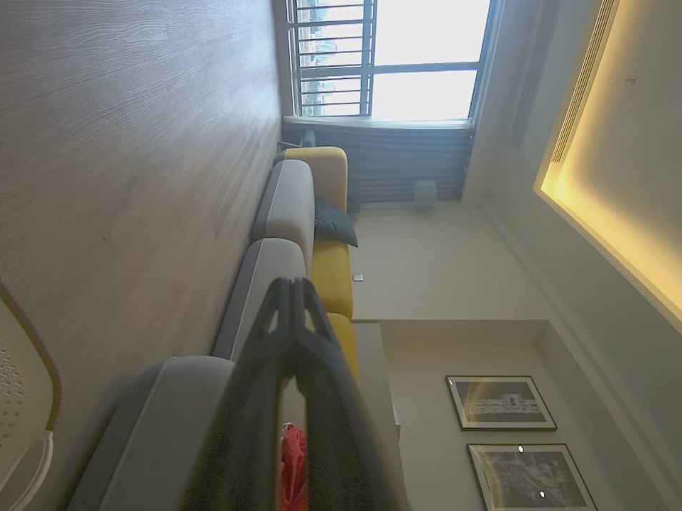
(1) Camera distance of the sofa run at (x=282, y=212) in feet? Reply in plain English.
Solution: From where the picture was taken, the sofa run at (x=282, y=212) is about 7.1 feet away.
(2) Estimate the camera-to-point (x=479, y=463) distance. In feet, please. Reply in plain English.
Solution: From the lens, point (x=479, y=463) is about 7.2 feet away.
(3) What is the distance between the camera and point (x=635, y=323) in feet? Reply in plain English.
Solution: The camera is separated from point (x=635, y=323) by 7.9 feet.
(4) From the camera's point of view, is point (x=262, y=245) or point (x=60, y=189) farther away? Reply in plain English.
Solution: Measured from the camera, the farther of point (x=60, y=189) and point (x=262, y=245) is point (x=262, y=245).
